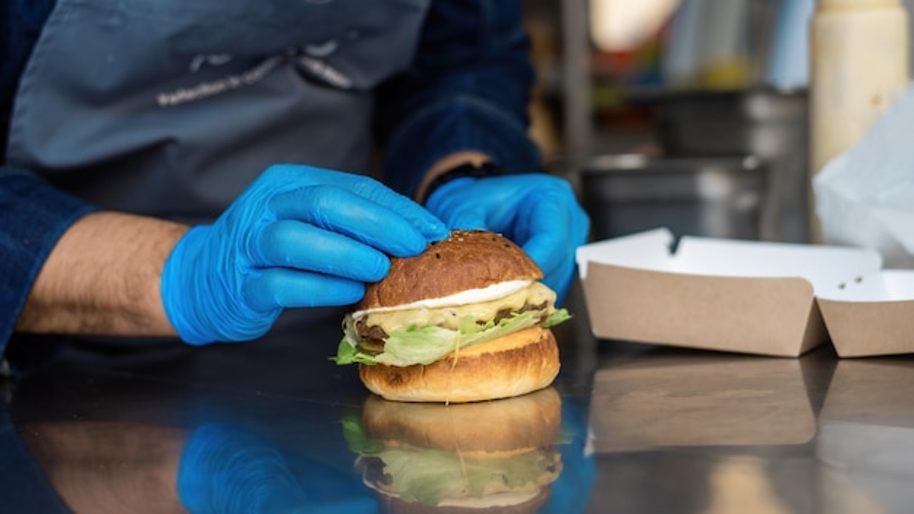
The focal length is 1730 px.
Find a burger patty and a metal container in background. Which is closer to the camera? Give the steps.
Burger patty: pixel (381, 333), depth ≈ 95.0 cm
Metal container in background: pixel (672, 194), depth ≈ 129.5 cm
Depths: 95.0 < 129.5
Answer: burger patty
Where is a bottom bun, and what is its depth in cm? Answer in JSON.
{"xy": [472, 371], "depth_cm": 93.9}
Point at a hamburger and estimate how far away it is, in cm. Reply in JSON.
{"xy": [454, 324], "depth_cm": 93.7}
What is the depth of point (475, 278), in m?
0.94
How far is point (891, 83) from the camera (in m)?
1.15
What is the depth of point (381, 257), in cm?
93.9
